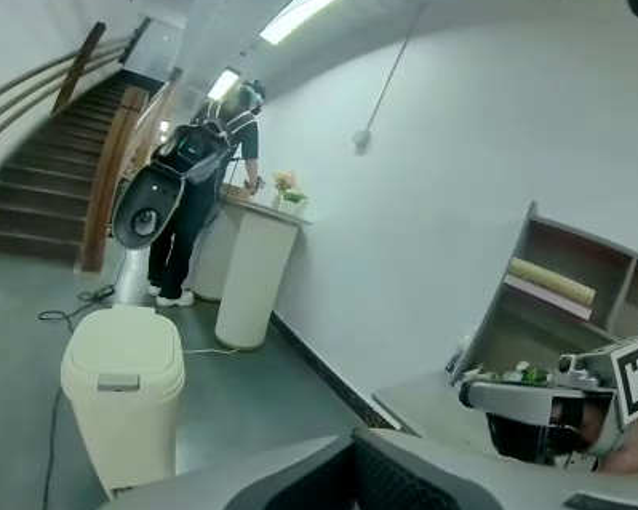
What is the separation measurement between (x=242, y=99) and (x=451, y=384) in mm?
2004

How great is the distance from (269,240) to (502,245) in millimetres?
1070

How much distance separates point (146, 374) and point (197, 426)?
553 mm

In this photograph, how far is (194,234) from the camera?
1624mm

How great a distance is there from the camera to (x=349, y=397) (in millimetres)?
1049

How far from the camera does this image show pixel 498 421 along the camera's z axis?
0.157 metres

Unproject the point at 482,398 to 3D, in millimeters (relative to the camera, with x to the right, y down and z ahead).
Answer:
(138, 119, 151)

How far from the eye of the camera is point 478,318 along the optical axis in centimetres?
73.0

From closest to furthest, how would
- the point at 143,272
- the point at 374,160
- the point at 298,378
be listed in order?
the point at 298,378, the point at 374,160, the point at 143,272

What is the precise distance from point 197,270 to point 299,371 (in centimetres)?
114.3

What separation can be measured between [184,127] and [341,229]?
3.837 ft

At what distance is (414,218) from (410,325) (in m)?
0.490

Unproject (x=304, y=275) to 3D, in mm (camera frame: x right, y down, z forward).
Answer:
(-97, 136, 1609)

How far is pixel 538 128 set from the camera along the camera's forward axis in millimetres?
711

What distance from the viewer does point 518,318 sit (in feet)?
1.913

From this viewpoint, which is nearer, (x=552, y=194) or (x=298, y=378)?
(x=552, y=194)

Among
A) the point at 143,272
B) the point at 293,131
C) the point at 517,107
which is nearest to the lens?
the point at 517,107

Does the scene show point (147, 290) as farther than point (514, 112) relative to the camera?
Yes

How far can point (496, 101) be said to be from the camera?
873 millimetres

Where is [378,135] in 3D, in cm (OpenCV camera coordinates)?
(33.4, -73.4, 140.5)

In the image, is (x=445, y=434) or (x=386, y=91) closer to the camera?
(x=445, y=434)

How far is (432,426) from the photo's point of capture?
0.377m

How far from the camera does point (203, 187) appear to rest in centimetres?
153.8
